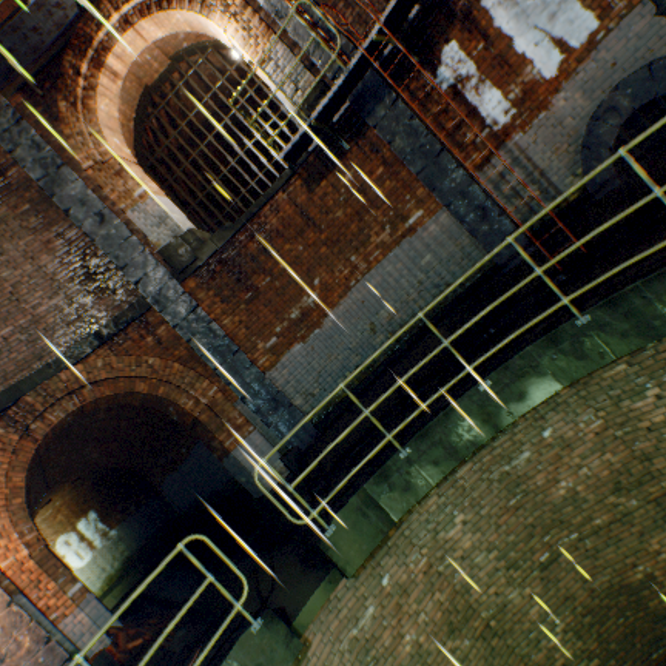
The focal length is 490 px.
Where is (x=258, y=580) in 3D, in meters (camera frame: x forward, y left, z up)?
(7.43, 1.16, -3.84)

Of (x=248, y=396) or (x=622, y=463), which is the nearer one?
(x=622, y=463)

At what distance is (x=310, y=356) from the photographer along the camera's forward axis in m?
10.2

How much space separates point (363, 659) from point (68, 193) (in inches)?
380

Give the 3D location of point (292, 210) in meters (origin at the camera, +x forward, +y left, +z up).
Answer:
(10.11, 0.82, 2.45)

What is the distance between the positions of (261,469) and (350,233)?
5041 millimetres

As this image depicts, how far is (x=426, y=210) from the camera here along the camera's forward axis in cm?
950

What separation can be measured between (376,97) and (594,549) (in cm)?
812

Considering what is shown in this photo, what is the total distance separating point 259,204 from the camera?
33.1 feet

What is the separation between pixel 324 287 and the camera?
10.2 metres

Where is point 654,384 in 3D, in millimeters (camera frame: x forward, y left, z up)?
(5944, -3901, -637)

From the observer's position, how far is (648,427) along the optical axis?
6219mm

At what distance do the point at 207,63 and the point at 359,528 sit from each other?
11.7 metres

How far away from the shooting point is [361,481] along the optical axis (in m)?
6.82

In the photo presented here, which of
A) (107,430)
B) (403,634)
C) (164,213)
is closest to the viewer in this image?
(403,634)

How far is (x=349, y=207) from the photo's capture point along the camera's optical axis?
32.5 feet

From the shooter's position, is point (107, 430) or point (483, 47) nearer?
point (483, 47)

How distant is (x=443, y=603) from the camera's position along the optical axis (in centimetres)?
680

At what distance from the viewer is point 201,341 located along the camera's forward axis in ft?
32.1

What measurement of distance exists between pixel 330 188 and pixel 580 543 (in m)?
7.49

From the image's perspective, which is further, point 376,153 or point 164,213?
point 164,213

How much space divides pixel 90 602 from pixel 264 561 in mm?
2798

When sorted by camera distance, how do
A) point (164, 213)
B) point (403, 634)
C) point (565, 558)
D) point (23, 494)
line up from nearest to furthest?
1. point (403, 634)
2. point (565, 558)
3. point (23, 494)
4. point (164, 213)
